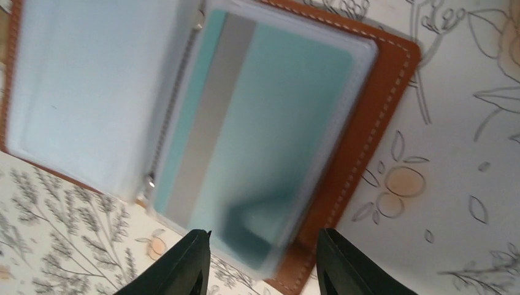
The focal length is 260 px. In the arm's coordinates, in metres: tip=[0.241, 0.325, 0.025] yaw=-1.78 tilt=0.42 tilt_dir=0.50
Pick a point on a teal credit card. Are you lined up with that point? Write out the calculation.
Teal credit card: pixel (248, 152)
Where the gripper would land: (270, 237)
Error right in the image ≈ -0.008 m
Error up in the image ≈ 0.033 m
Image right, in the arm's axes = (cos(yaw), sin(yaw)) = (cos(-1.78), sin(-1.78)) = (-0.208, -0.978)
Image up, in the arm's axes = (-sin(yaw), cos(yaw)) = (0.978, -0.208)
Move = error right × image right + error up × image up = -0.008 × (-0.208, -0.978) + 0.033 × (0.978, -0.208) = (0.034, 0.001) m
New position = tip + move = (0.241, 0.325) + (0.034, 0.001) = (0.275, 0.326) m
Distance to move = √(0.034² + 0.001²) = 0.034 m
Lined up (within 0.02 m)? 0.034 ≥ 0.02, so no
